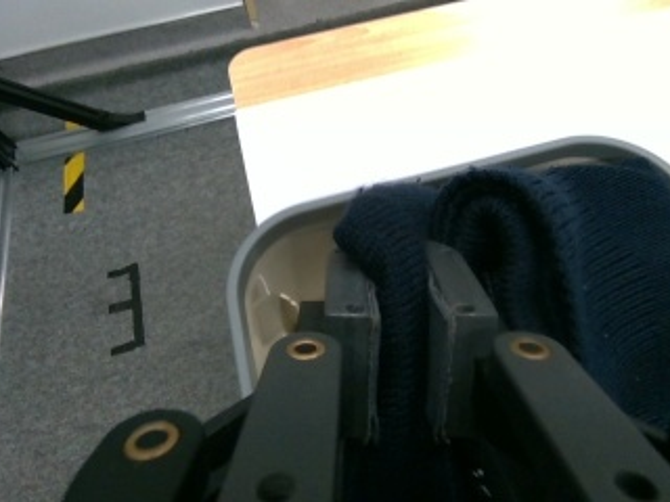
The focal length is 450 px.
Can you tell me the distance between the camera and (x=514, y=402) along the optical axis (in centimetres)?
6.1

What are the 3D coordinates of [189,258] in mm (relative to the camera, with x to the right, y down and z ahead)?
(-317, 16, 992)

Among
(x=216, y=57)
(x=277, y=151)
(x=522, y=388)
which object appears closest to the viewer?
(x=522, y=388)

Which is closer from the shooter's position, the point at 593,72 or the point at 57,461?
the point at 593,72

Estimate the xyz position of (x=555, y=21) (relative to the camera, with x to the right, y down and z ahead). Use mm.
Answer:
(197, -204, 397)

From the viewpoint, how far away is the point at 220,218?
103.6 centimetres

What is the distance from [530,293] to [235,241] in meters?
0.939

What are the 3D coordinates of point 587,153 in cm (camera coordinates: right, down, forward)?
(11.5, -4.4, 20.3)

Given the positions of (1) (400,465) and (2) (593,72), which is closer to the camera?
(1) (400,465)

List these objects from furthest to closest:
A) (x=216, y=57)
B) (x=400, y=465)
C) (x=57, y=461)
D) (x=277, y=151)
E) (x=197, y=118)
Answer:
1. (x=216, y=57)
2. (x=197, y=118)
3. (x=57, y=461)
4. (x=277, y=151)
5. (x=400, y=465)

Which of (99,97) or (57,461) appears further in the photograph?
(99,97)

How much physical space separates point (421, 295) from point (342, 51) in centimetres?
36.2

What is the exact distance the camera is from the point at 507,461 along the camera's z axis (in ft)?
0.216

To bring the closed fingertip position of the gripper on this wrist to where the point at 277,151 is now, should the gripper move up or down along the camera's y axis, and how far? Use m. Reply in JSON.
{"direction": "up", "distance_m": 0.077}

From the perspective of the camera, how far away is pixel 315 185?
30.7 centimetres

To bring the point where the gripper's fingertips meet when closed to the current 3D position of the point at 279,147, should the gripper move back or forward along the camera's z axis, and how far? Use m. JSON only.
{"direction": "forward", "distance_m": 0.212}

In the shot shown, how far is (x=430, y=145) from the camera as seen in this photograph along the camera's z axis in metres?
0.317

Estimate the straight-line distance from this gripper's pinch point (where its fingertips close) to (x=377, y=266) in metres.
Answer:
0.022

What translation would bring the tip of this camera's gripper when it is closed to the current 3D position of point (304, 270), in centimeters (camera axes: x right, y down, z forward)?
(-2.7, 0.3, 10.6)

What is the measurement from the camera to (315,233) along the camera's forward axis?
0.204 metres

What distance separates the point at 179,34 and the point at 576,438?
148.2 centimetres

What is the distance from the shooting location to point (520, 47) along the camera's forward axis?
1.175 feet

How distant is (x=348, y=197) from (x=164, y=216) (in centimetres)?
94.6

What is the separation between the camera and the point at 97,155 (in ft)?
3.785

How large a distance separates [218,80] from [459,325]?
51.75 inches

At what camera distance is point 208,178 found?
3.585ft

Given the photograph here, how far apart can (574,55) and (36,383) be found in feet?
3.381
